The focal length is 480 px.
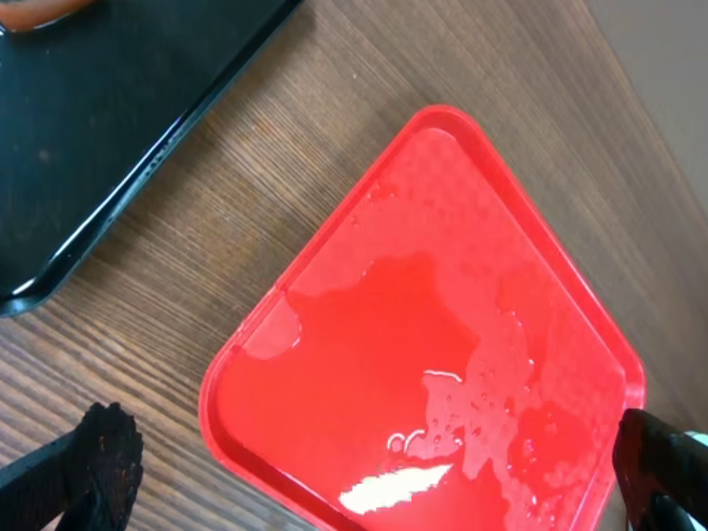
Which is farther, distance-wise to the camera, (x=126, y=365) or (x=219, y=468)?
(x=219, y=468)

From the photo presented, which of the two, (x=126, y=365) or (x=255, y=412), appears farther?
(x=255, y=412)

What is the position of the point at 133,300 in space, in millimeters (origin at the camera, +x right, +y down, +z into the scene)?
(-119, 19, 265)

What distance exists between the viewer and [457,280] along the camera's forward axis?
380 mm

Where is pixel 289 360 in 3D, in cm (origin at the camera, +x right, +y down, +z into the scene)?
(-4.1, 6.1, 30.8)

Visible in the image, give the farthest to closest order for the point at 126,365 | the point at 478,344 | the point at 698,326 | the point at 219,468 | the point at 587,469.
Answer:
the point at 698,326, the point at 587,469, the point at 478,344, the point at 219,468, the point at 126,365

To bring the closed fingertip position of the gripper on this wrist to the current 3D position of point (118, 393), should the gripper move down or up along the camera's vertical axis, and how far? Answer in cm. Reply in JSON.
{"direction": "down", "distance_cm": 3.5}

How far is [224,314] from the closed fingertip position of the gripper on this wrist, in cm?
21.1

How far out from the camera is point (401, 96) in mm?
356

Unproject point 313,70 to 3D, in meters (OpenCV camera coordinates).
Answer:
(-0.027, -0.130, 0.320)

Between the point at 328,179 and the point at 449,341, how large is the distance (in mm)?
158

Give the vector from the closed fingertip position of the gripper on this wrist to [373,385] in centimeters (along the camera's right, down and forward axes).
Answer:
(1.1, 5.1, 24.5)

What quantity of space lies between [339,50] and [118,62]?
14.2 cm

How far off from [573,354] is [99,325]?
0.402 m

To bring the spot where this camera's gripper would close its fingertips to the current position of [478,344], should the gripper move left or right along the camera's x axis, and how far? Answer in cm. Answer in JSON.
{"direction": "right", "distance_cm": 10.0}

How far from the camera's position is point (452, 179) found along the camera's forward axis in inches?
14.81

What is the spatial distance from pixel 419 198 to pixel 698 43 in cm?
33.5

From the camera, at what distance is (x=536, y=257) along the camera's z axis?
0.426m

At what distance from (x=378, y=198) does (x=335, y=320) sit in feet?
0.300

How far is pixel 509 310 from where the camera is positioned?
0.409 m

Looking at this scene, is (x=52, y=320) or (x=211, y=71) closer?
(x=52, y=320)

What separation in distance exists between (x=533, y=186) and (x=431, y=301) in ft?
0.516

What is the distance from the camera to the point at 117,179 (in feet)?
0.845

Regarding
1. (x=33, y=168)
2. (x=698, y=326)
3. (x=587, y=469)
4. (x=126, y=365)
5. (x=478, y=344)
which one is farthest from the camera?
(x=698, y=326)

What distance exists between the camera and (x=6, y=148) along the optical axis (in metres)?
0.235

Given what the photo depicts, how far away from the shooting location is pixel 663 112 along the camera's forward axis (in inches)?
20.42

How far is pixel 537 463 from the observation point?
427mm
